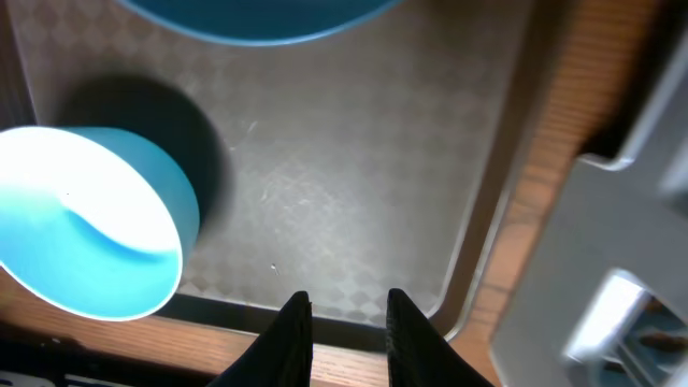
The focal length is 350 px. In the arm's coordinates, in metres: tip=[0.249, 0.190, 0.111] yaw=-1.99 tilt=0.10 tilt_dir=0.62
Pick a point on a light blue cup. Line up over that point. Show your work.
Light blue cup: at (99, 205)
Where the gripper would land: (360, 176)
Offset right in the picture ≈ -0.175 m
Offset up in the picture ≈ -0.028 m
Picture right, in the arm's axes = (cos(yaw), sin(yaw)) = (cos(-1.99), sin(-1.99)) = (-0.407, -0.913)
Picture up, in the arm's axes = (-sin(yaw), cos(yaw)) = (0.913, -0.407)
Move = offset right · picture right + offset up · picture up = -0.175 · (-0.407, -0.913) + (-0.028) · (0.913, -0.407) = (0.046, 0.171) m
New position = tip + move = (0.249, 0.190) + (0.046, 0.171) = (0.295, 0.361) m
Length of the move = √(0.046² + 0.171²) = 0.177 m
Lined up before moving (within 0.02 m)? 0.177 ≥ 0.02, so no
